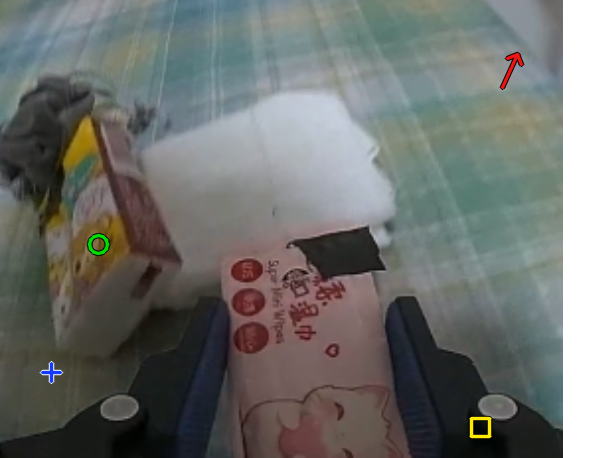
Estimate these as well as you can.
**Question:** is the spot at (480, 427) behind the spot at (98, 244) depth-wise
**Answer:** no

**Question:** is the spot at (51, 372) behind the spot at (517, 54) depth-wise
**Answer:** no

